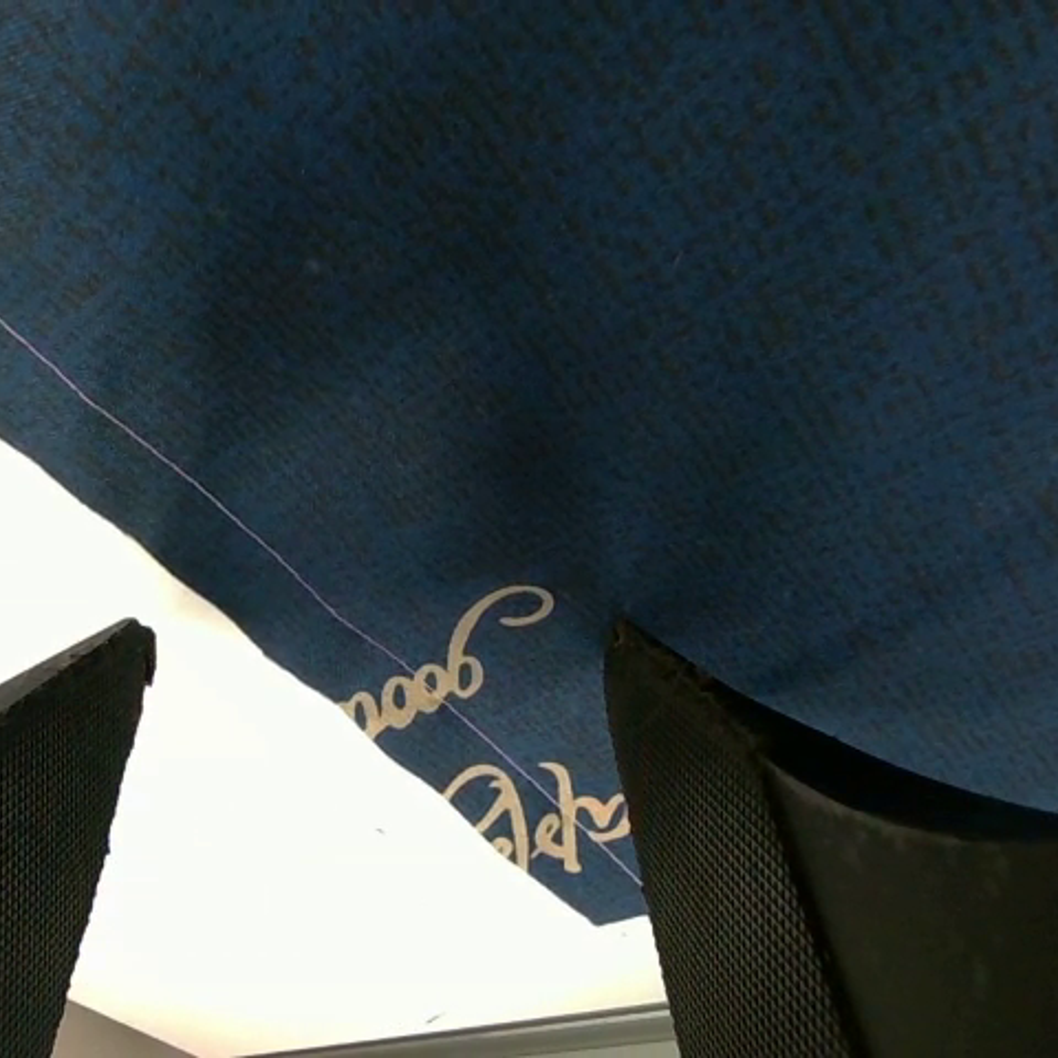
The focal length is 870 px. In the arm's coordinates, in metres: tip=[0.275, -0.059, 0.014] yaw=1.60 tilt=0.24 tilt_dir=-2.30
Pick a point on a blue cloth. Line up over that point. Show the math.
Blue cloth: pixel (682, 318)
Spot straight below the gripper: (375, 617)
Gap right in the image ≈ 0.040 m
Gap up in the image ≈ 0.062 m
Image right, in the arm's axes = (cos(yaw), sin(yaw)) = (cos(1.60), sin(1.60)) = (-0.029, 1.000)
Image up, in the arm's axes = (-sin(yaw), cos(yaw)) = (-1.000, -0.029)
Move = gap right * image right + gap up * image up = 0.040 * (-0.029, 1.000) + 0.062 * (-1.000, -0.029) = (-0.063, 0.038) m
Target = tip + move = (0.275, -0.059) + (-0.063, 0.038) = (0.212, -0.021) m
Length of the move = sqrt((-0.063)^2 + 0.038^2) = 0.074 m
Lined up before moving (within 0.02 m)? 0.074 >= 0.02, so no
